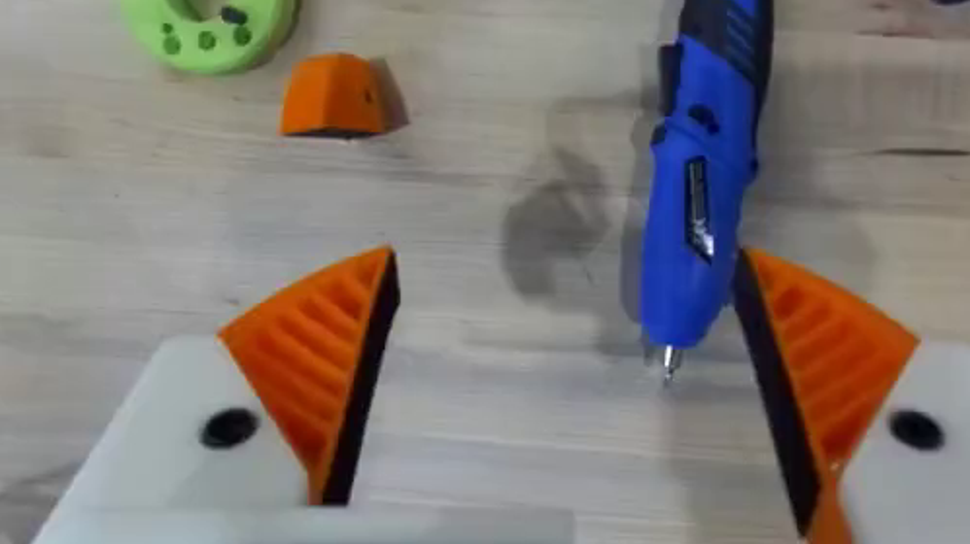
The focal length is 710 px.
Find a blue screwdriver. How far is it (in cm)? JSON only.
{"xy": [718, 57], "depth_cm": 33.6}
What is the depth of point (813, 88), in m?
0.372
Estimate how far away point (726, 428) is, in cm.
39.8
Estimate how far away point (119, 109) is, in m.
0.394
